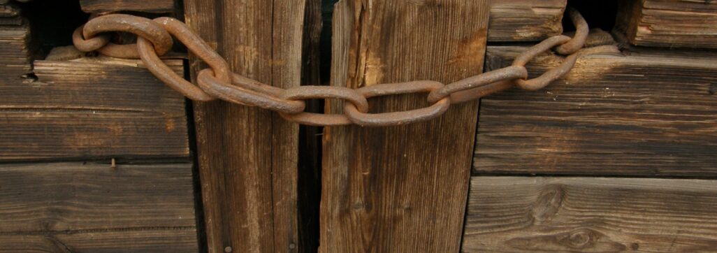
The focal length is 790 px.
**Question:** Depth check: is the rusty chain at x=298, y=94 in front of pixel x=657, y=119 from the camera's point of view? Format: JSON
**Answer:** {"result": true}

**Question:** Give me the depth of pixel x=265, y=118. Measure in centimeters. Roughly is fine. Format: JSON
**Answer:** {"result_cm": 86}

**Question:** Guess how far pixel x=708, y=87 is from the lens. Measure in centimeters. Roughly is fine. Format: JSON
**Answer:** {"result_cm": 87}

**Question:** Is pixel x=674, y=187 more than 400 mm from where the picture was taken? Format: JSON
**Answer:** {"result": true}

